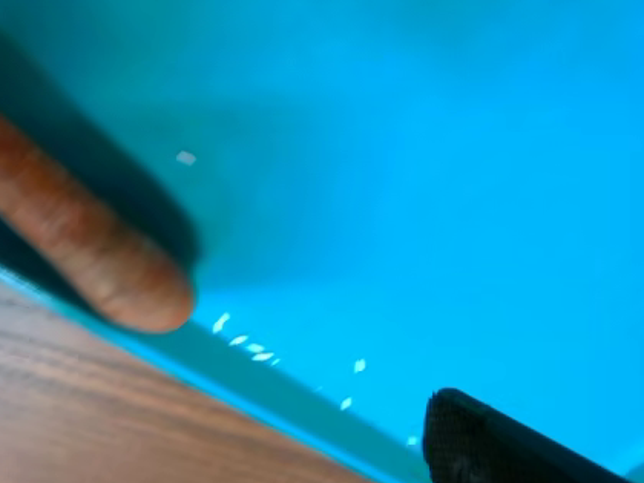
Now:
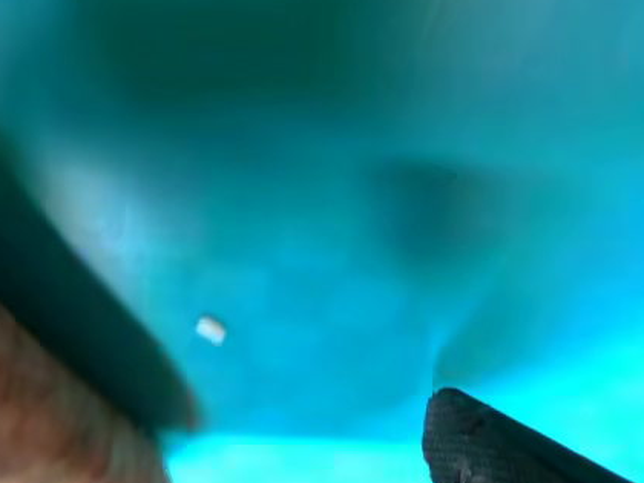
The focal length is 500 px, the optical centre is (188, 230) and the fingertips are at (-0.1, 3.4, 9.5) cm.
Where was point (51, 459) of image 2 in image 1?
[106, 235]
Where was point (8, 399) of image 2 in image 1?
[75, 198]
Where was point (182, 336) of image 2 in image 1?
[169, 166]
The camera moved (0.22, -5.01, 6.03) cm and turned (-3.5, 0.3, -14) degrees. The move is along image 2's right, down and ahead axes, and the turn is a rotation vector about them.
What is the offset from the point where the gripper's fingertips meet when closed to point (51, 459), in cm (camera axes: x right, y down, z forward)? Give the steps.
In image 1: (106, 235)
Lens distortion: small
Without the rotation = (106, 235) rotated by (3.5, -0.3, 14) degrees = (108, 184)
Shift in y = 184 - 459 = -275 px
Pixels from centre = 184 - 230 = -46 px
Depth = (focal length · move down - pixels from centre · move ahead) / shift = (500 · (-5.01) - (-46) · 6.03) / (-275) = (-2505 - (-277.38)) / (-275) = -2227.62 / (-275) = 8.1 cm
Right of the camera = (x - centre x) · depth / focal length = (51 - 188) · 8.1 / 500 = -2.2 cm
Down from the camera = (y - centre y) · depth / focal length = (459 - 230) · 8.1 / 500 = 3.7 cm
From the fingertips = (right, down, depth) - fingertips = (-2.2, 3.7, 8.1) - (-0.1, 3.4, 9.5) = (-2.1, 0.3, -1.4) cm
Between the fingers? maybe
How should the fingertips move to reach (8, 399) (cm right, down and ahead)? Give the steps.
In image 1: (75, 198)
Lens distortion: small
Without the rotation = (75, 198) rotated by (3.5, -0.3, 14) degrees = (86, 140)
Shift in y = 140 - 399 = -259 px
Pixels from centre = 140 - 230 = -90 px
Depth = (focal length · move down - pixels from centre · move ahead) / shift = (500 · (-5.01) - (-90) · 6.03) / (-259) = (-2505 - (-542.7)) / (-259) = -1962.3 / (-259) = 7.6 cm
Right of the camera = (x - centre x) · depth / focal length = (8 - 188) · 7.6 / 500 = -2.7 cm
Down from the camera = (y - centre y) · depth / focal length = (399 - 230) · 7.6 / 500 = 2.6 cm
From the fingertips = (right, down, depth) - fingertips = (-2.7, 2.6, 7.6) - (-0.1, 3.4, 9.5) = (-2.6, -0.8, -1.9) cm
Between the fingers? maybe
